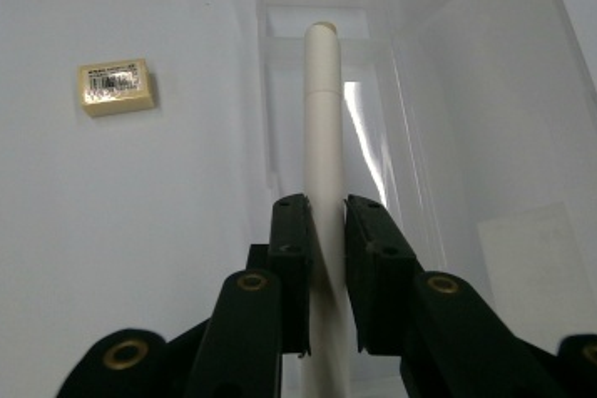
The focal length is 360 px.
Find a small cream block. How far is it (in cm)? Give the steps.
Location: (116, 84)
Endpoints: (79, 92), (150, 82)
Span in pixels = √((150 - 79)² + (92 - 82)²) = 72 px
Actual span ≈ 3.4 cm
Depth = focal length · actual span / span in pixels = 360 · 3.4 / 72 = 17.0 cm
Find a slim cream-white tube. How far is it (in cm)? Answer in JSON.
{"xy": [320, 122], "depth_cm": 10.6}
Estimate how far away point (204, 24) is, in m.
0.208
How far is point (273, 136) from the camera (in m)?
0.192
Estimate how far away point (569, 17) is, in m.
0.242
